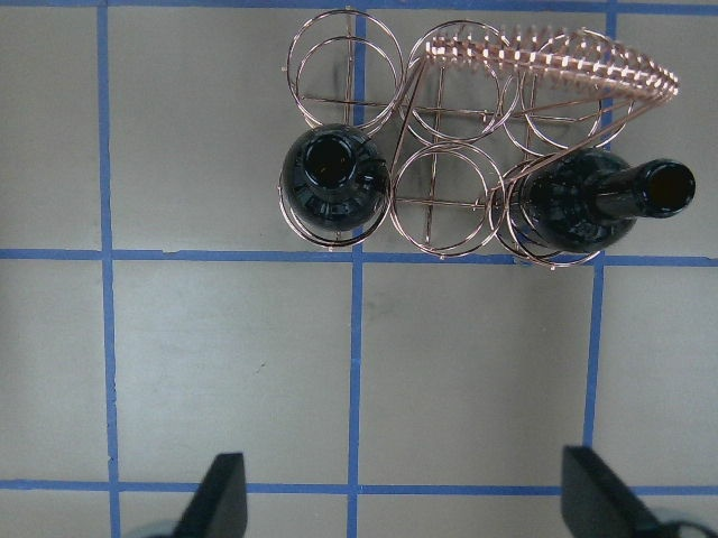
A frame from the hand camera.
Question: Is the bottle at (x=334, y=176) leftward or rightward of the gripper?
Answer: left

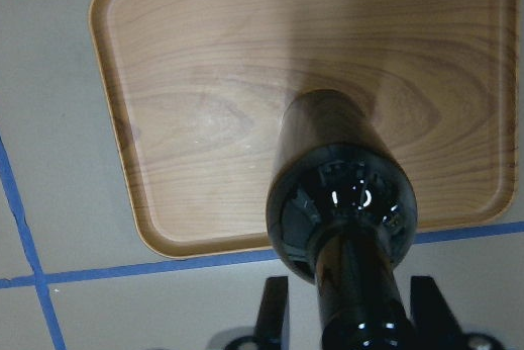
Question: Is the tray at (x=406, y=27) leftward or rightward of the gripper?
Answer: right

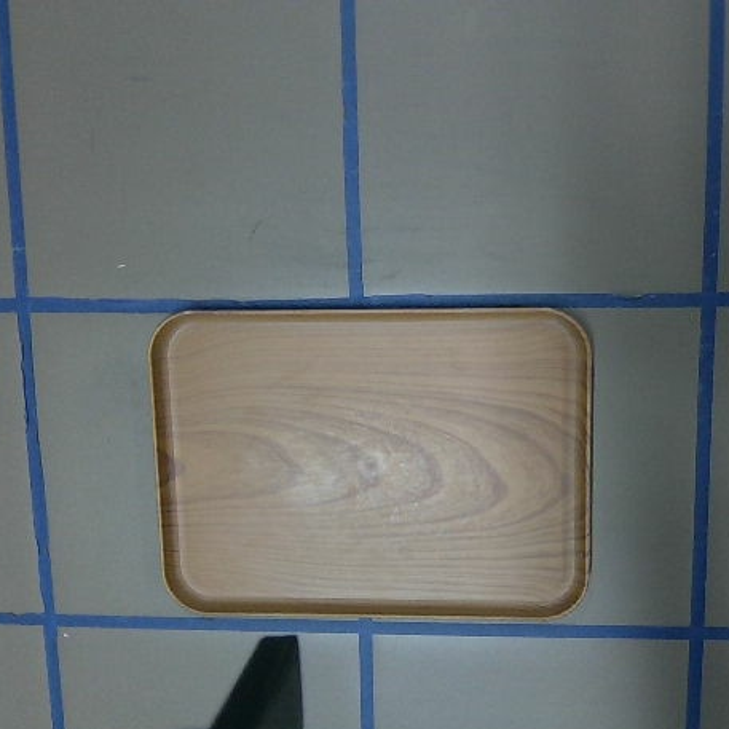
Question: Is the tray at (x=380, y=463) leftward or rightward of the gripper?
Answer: left

